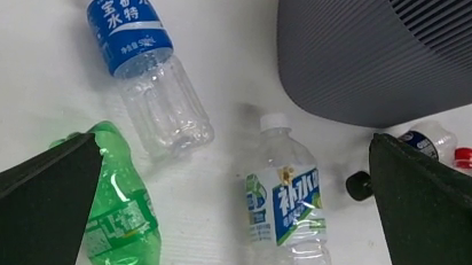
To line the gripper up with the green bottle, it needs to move 9 centimetres to the left.
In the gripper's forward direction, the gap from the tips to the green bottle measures 5 centimetres.
